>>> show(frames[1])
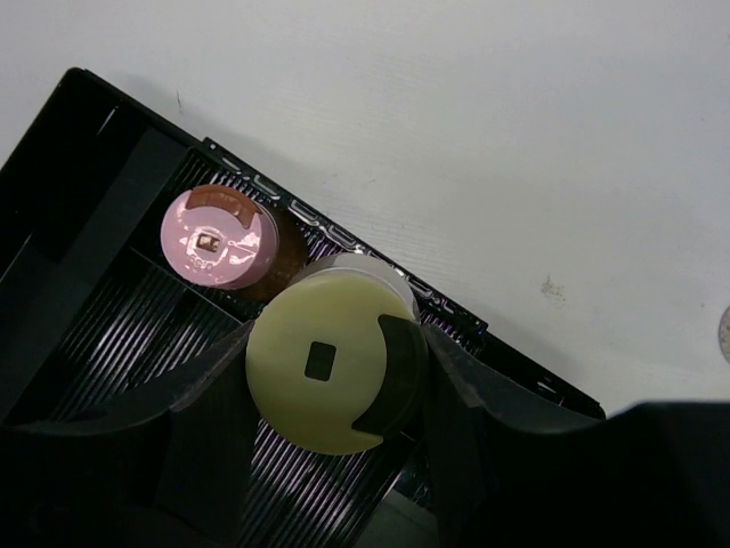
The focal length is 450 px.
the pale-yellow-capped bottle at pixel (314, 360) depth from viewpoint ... 0.111 meters.
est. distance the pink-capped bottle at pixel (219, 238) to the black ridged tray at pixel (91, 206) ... 0.169 meters.
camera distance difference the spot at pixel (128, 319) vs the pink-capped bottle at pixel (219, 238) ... 0.095 meters.
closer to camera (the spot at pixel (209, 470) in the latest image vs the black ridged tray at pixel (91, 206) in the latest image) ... The spot at pixel (209, 470) in the latest image.
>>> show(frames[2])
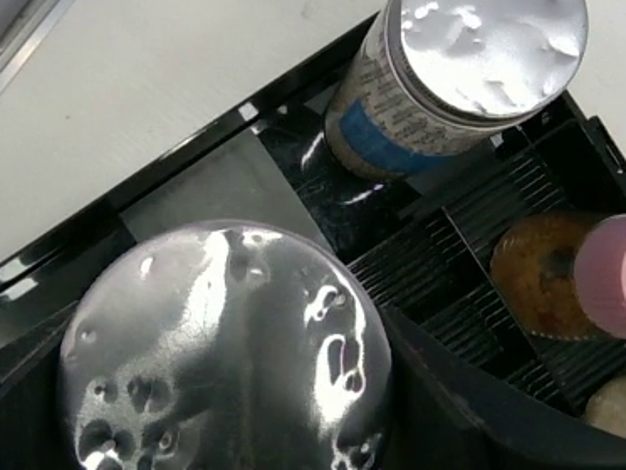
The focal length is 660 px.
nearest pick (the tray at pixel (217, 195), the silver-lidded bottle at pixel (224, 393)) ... The silver-lidded bottle.
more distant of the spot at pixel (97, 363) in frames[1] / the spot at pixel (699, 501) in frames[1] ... The spot at pixel (97, 363) in frames[1].
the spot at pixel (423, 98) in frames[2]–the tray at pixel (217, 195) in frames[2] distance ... 0.154 meters.
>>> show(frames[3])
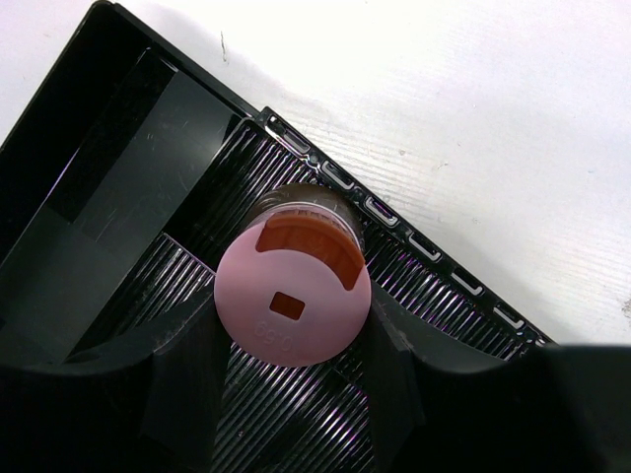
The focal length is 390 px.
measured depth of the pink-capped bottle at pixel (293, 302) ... 0.112 meters.
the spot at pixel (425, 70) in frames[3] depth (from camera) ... 0.224 meters.
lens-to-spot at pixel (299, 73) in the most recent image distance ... 0.227 meters.
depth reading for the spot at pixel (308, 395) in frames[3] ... 0.230 meters.
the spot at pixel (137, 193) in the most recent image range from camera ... 0.234 meters.
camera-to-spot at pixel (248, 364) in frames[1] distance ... 0.119 meters.
